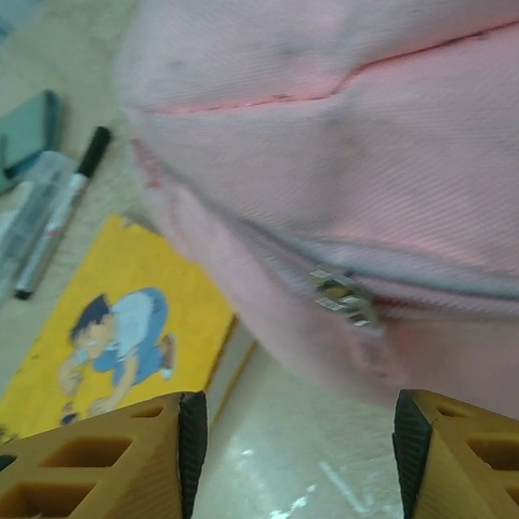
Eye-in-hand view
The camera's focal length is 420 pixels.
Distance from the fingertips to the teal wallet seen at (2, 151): three hundred ninety-two millimetres.
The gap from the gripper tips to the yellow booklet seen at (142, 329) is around one hundred sixty-four millimetres.
